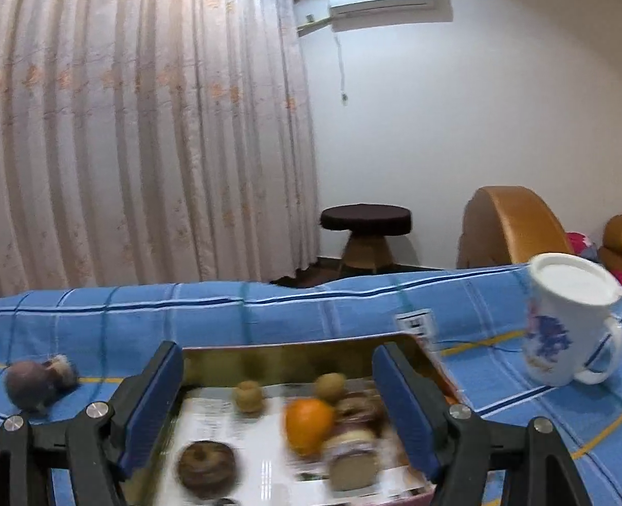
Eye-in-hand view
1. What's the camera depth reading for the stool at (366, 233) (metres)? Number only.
1.93
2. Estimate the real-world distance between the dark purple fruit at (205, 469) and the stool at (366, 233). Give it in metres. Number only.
1.84
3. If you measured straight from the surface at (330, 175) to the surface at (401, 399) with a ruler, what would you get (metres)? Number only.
2.49
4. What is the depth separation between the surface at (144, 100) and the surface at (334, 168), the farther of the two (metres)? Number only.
1.38
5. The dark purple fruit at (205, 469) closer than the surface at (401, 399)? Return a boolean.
false
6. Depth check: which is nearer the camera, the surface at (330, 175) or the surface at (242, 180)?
surface at (242, 180)
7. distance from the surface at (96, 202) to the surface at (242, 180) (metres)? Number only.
0.88
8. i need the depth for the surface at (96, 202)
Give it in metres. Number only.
0.98
